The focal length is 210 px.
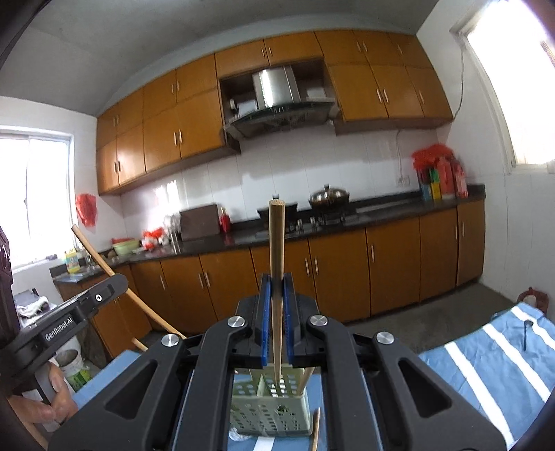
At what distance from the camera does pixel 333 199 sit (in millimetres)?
1459

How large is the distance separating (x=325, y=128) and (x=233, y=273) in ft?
4.757

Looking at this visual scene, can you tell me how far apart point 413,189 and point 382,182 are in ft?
1.105

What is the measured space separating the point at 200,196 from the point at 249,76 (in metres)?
1.212

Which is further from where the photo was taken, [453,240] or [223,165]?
[223,165]

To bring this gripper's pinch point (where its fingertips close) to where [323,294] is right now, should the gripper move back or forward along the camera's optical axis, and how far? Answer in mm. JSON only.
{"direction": "forward", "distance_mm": 1235}

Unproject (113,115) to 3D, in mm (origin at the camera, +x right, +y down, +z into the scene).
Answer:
(-1780, -1201, 1585)

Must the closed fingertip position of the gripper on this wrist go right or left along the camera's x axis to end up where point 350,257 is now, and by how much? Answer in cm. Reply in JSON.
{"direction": "right", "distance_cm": 47.0}

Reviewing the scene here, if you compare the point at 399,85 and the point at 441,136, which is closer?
the point at 399,85

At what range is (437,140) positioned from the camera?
1609mm

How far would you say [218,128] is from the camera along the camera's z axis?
1.494 meters

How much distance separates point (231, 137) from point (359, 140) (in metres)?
1.126

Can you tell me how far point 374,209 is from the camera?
1.655m

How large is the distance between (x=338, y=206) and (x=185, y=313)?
1.455 metres

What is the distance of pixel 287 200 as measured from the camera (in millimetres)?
1873

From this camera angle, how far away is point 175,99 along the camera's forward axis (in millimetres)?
1496

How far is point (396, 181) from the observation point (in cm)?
173.4

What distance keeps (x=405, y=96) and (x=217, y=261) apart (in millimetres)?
1955

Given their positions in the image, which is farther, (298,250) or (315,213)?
(315,213)

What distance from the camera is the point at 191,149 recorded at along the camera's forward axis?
5.051 ft

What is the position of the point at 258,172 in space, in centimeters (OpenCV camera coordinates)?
(-16.5, -47.1, 187.4)

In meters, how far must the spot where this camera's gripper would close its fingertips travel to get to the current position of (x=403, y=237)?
1.402

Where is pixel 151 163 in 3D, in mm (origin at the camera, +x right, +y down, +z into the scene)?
(-1106, -547, 1598)

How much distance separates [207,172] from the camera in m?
1.933

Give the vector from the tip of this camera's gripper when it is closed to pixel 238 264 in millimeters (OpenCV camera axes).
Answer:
(-260, 222, 1267)
